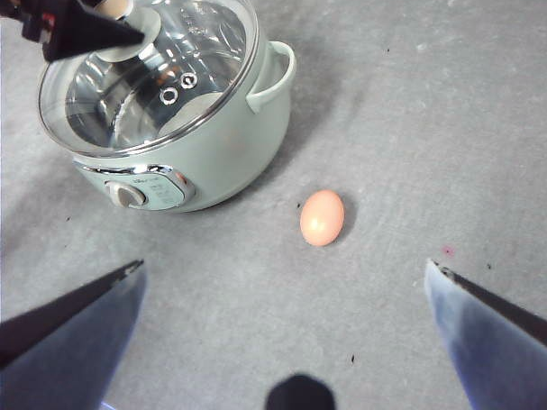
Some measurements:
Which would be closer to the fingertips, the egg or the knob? Should be the egg.
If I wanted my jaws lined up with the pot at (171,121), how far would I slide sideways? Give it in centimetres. 16cm left, roughly.
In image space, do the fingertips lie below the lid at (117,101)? Yes.
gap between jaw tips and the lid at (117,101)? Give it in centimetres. roughly 44cm
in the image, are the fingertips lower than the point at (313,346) No.
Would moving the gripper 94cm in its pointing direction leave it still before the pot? no
